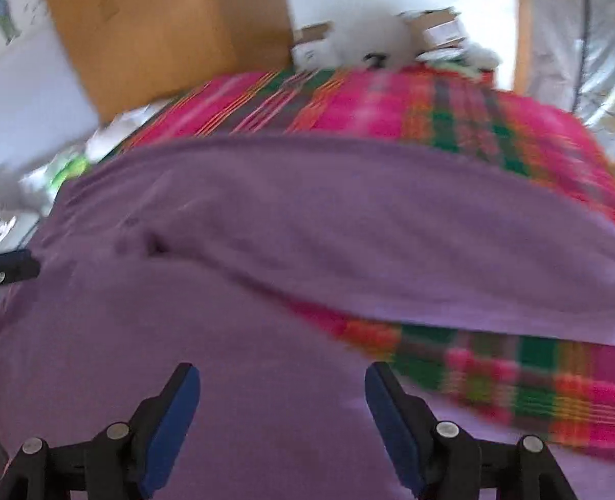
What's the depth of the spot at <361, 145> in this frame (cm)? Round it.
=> 28 cm.
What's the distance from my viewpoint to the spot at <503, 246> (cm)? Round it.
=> 20 cm.
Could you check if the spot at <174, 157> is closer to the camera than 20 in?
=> Yes.
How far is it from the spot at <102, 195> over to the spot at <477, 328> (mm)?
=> 394 mm.
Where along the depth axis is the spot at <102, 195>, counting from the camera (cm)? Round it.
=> 31 cm.
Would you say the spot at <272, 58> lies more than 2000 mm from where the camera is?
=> No.
